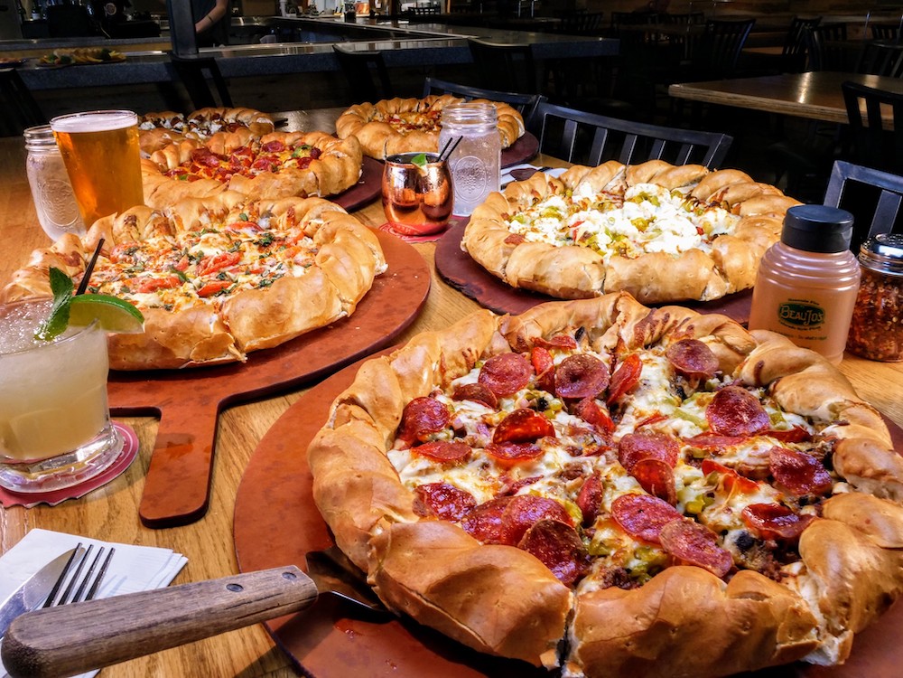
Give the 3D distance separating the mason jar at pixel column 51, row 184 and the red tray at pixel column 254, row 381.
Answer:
Around 0.448 meters.
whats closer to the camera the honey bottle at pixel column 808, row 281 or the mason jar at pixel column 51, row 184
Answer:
The honey bottle is in front.
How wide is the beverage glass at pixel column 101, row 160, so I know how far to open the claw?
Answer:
Looks like 0.086 meters.
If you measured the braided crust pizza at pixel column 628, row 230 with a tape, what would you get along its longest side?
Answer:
Around 0.345 meters, longest side.
